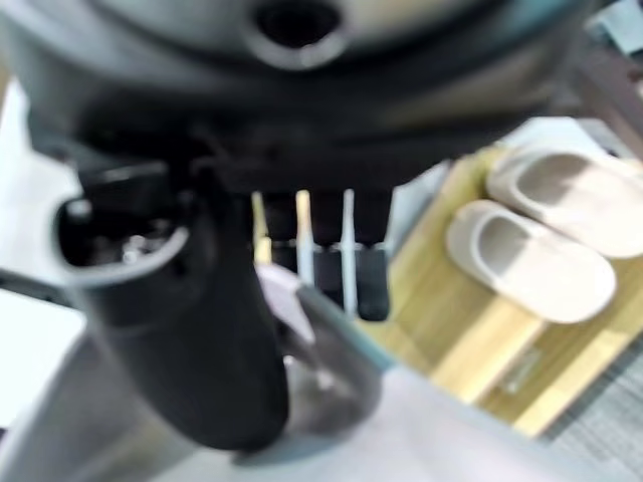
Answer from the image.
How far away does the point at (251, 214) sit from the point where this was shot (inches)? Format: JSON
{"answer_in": 3.8}

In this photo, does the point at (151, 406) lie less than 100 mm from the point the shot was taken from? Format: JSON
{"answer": true}

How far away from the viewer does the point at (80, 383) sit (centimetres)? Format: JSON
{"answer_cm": 8.2}

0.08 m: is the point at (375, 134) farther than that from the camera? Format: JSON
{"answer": false}

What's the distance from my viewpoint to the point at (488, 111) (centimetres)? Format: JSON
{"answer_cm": 5.1}

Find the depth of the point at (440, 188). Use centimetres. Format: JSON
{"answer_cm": 51.1}

